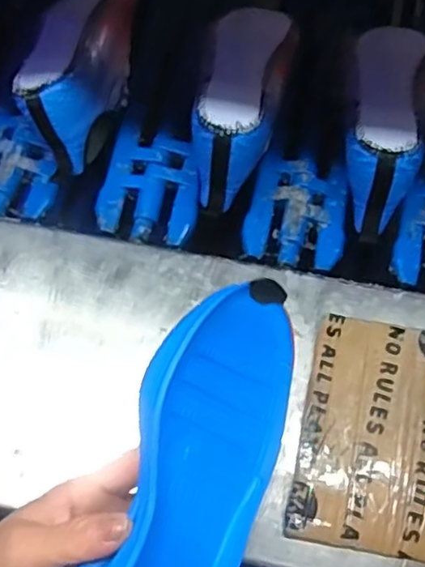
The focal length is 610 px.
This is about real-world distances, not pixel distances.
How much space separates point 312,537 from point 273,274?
217 mm

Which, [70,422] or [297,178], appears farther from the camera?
[297,178]

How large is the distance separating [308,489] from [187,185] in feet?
1.049

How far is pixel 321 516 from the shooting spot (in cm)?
42.8

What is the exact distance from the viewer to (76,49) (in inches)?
22.74

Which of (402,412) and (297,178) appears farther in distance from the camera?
(297,178)

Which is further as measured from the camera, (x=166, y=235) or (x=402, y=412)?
(x=166, y=235)

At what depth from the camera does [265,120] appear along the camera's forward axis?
537 millimetres

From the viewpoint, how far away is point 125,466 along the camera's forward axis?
0.365 meters

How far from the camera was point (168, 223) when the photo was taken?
59.4 centimetres

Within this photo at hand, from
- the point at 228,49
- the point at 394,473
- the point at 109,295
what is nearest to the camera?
the point at 394,473

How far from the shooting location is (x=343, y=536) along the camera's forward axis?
0.423m

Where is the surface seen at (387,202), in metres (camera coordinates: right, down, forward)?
(0.152, -0.069, 0.536)

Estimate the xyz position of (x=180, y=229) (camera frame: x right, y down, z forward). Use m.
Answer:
(-0.031, -0.050, 0.593)

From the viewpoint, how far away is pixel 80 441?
474 millimetres

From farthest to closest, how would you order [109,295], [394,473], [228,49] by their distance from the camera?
[228,49], [109,295], [394,473]

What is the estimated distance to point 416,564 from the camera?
1.383ft

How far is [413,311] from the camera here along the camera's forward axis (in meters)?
0.501

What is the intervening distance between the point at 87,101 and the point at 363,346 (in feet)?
1.077

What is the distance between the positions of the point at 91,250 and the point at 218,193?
123 mm

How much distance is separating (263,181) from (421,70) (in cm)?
17.6

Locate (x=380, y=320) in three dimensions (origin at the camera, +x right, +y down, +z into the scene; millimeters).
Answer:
(139, 31, 498)

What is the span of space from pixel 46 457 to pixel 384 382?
10.74 inches
